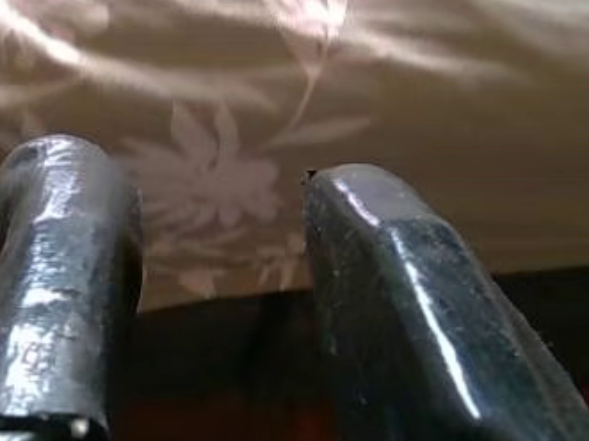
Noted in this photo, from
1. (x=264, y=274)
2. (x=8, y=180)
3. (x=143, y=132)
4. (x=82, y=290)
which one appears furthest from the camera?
(x=264, y=274)

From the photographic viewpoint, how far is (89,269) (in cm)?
6.5

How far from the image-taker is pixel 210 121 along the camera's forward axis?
0.963ft

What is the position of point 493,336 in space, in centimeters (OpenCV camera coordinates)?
(1.7, 1.0, 6.5)

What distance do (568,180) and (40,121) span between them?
0.262 meters

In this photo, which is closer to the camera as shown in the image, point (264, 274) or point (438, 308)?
point (438, 308)

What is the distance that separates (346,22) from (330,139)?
51 millimetres

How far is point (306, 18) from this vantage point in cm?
29.3

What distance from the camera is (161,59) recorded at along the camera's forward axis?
0.913 feet

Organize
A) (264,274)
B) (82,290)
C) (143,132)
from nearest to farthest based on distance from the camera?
(82,290)
(143,132)
(264,274)

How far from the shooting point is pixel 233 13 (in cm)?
28.4

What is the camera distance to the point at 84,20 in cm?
27.0

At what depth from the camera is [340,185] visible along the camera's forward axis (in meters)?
0.090

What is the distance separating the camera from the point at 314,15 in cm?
29.4

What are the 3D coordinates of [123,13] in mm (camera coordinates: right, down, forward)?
(-69, -83, 273)

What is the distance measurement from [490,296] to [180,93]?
232 millimetres

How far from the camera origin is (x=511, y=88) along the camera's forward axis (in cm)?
32.3

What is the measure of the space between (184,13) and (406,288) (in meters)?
0.236

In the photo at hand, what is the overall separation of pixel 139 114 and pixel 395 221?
224 millimetres

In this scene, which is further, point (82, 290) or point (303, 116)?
point (303, 116)

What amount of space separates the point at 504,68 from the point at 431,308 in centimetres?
27.5

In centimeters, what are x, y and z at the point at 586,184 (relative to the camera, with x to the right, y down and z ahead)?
(14.6, -1.9, 38.2)

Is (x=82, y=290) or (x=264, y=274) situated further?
(x=264, y=274)
